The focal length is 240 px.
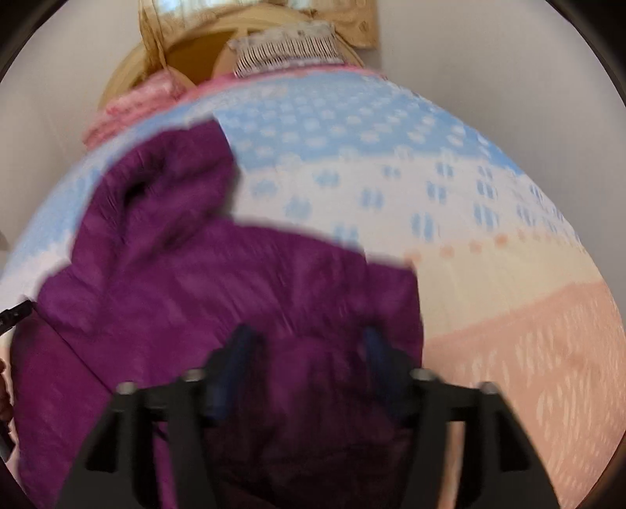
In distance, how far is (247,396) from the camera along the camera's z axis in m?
0.098

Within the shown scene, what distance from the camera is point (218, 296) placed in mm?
131

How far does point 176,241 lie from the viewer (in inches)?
6.38

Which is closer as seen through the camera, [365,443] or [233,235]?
[365,443]

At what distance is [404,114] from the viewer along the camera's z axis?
32.9cm

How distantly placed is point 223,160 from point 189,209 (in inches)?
2.80

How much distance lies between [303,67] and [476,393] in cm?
114.8

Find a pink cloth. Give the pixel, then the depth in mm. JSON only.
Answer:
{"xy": [129, 106], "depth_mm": 654}

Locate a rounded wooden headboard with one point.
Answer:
(129, 67)

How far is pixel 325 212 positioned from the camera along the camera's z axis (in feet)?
0.621

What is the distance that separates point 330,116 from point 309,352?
355 millimetres

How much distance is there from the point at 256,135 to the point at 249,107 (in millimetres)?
190

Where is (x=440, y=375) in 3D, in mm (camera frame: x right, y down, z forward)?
(74, 59, 106)

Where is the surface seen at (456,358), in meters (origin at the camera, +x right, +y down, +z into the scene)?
(0.086, 0.052, 0.110)

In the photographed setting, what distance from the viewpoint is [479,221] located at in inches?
6.51

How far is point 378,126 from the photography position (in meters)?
0.291

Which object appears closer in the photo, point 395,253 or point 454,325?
point 454,325

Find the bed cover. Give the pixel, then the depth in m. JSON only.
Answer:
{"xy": [391, 165], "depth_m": 0.224}

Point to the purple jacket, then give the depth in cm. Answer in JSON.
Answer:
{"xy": [235, 298], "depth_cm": 13.0}

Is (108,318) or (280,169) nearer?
(108,318)

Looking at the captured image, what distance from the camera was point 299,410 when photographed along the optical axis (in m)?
0.098
